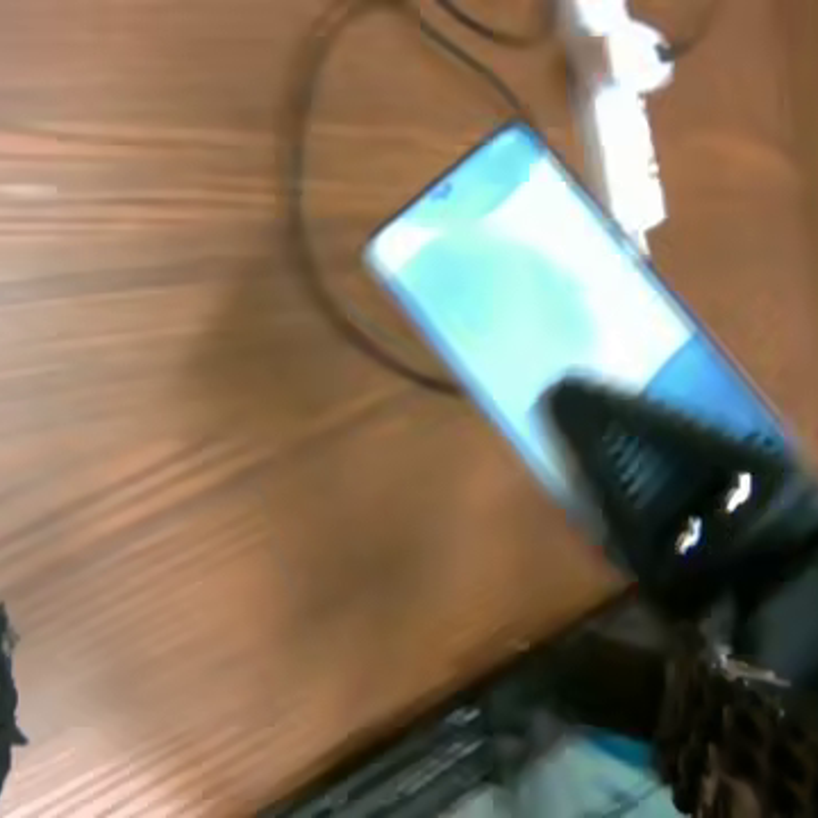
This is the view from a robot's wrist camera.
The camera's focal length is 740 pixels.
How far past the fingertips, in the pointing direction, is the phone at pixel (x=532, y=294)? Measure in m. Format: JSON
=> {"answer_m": 0.187}
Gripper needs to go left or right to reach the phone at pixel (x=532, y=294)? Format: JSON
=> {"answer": "right"}
